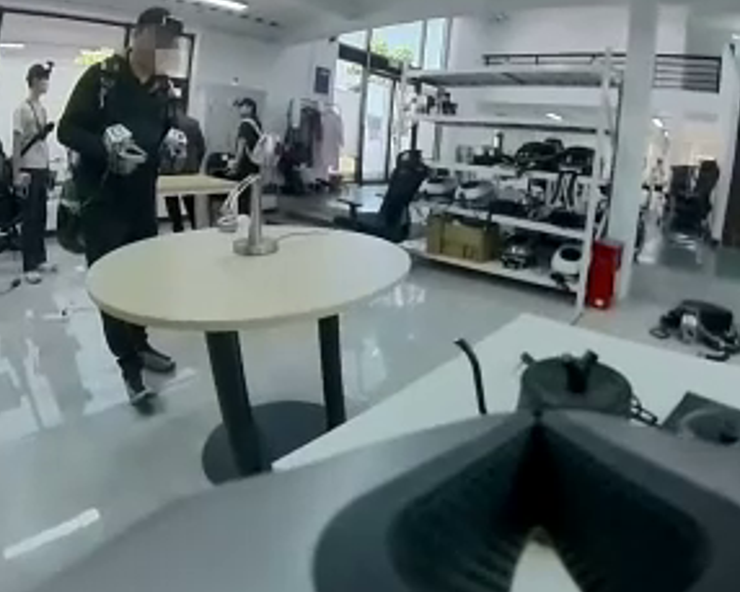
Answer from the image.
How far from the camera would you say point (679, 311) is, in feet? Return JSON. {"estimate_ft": 7.1}
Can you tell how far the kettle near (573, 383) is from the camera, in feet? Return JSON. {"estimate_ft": 1.0}
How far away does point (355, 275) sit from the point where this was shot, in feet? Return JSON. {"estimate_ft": 3.8}
